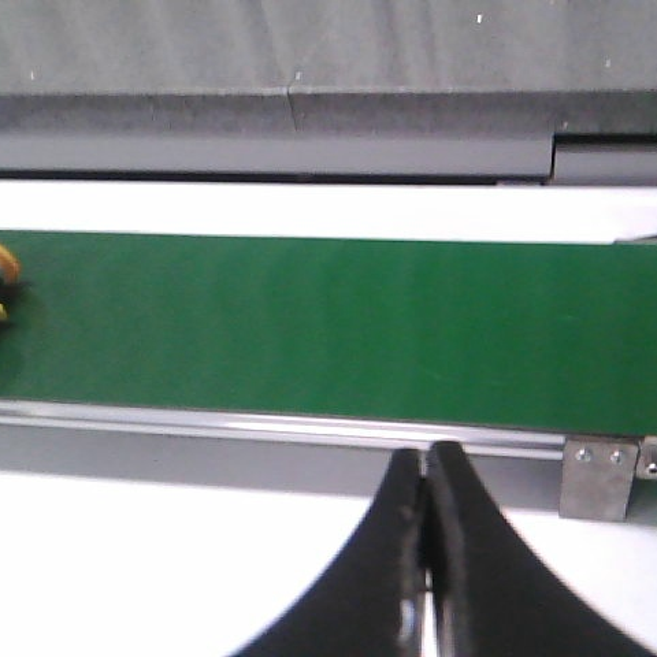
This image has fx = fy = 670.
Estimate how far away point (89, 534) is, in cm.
37.0
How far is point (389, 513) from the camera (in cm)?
8.9
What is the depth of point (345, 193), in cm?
61.3
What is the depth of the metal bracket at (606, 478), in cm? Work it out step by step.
True span ≈ 3.3 cm
Edge pixels: (563, 475), (632, 480)
Span in pixels = sqrt((632 - 563)^2 + (480 - 475)^2) = 69 px
Depth = focal length * true span / span in pixels = 670 * 3.3 / 69 = 32.0 cm
